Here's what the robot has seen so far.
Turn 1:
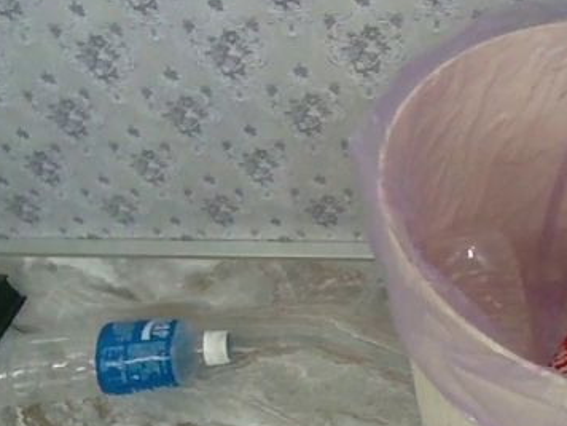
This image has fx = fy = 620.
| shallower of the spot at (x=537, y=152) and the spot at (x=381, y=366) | The spot at (x=537, y=152) |
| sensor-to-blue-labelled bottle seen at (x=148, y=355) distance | 557 mm |
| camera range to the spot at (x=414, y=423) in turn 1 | 525 mm |
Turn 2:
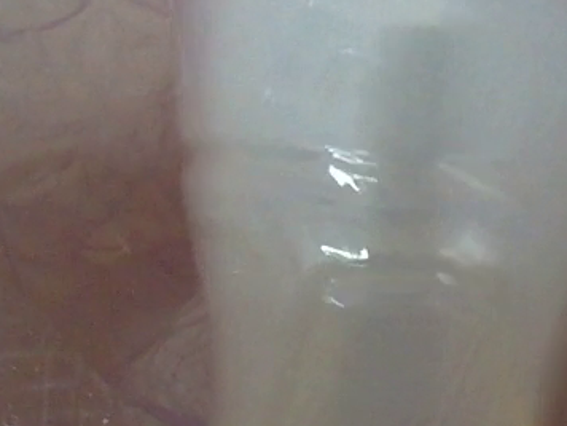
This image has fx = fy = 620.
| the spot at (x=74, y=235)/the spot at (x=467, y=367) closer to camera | The spot at (x=467, y=367) |
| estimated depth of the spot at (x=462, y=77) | 102 mm |
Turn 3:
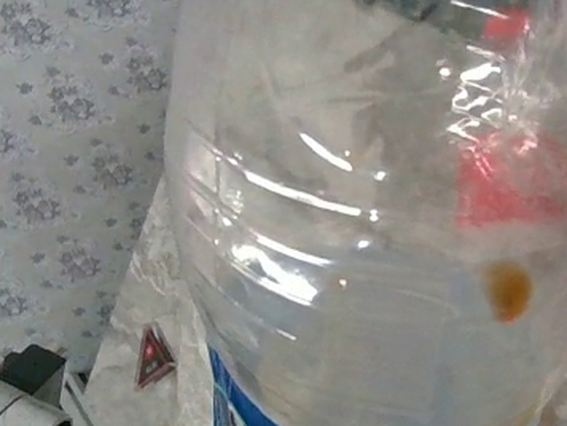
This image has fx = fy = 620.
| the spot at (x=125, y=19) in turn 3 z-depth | 697 mm |
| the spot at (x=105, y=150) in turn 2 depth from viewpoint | 196 mm |
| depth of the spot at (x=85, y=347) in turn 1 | 637 mm |
